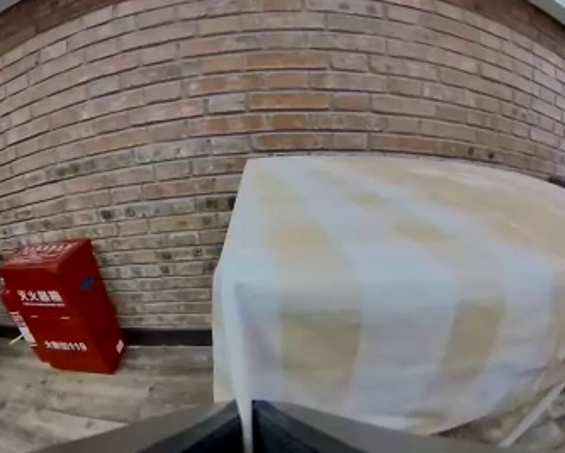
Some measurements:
What's the spatial distance between the spot at pixel <209, 136> and the brick wall seen at <265, 78>?
a. 23.7 centimetres
b. 35.3 centimetres
a
From this vantage point, how far off is the spot at pixel <80, 216>?
a. 129.2 centimetres
b. 77.5 centimetres
c. 27.8 centimetres
d. 46.4 centimetres
b
How distant is the spot at pixel <207, 60> from the spot at pixel <355, 58>?
a. 6.4 centimetres
b. 43.0 centimetres
c. 22.8 centimetres
d. 12.1 centimetres
b
Checking: how far is the spot at pixel <11, 238> from the spot at pixel <119, 267>?
a. 99.8 centimetres
b. 55.0 centimetres
b
Tell me how far into the scene the brick wall seen at <265, 78> sits, measured from the camera.
a. 220.0 centimetres
b. 126.3 centimetres
c. 72.5 centimetres
c
depth from camera for the spot at pixel <355, 58>
a. 102.4 centimetres
b. 72.9 centimetres
c. 51.9 centimetres
b
